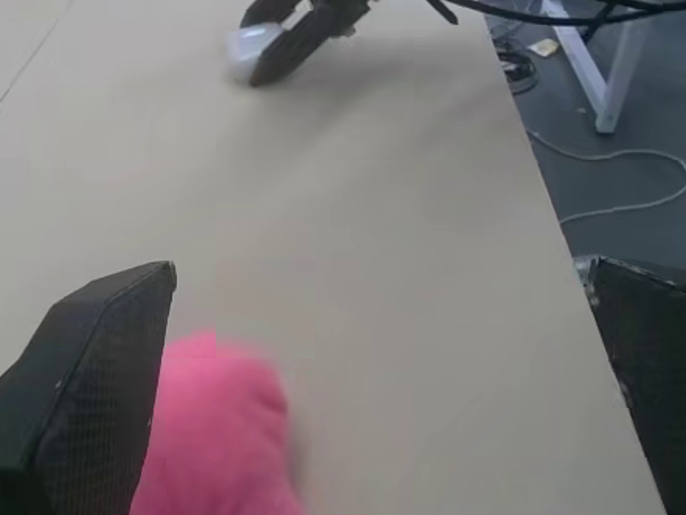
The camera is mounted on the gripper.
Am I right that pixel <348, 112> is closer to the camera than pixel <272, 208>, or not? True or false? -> False.
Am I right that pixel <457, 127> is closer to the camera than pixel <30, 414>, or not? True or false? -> False.
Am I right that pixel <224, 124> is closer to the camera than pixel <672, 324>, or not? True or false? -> False.
